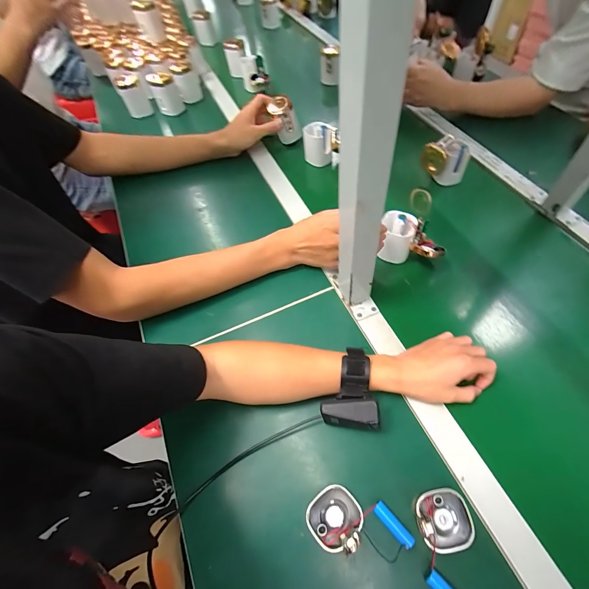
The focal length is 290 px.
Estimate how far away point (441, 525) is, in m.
0.304
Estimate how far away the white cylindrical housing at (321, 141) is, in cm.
63.6
